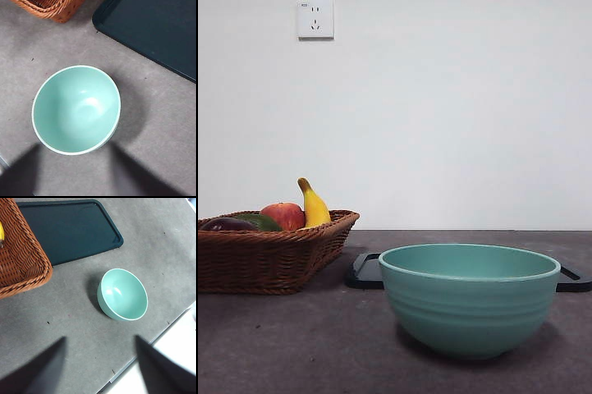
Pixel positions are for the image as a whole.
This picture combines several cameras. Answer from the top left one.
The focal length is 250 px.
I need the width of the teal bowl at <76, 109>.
12.4 cm
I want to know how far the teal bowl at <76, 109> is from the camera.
38.1 cm
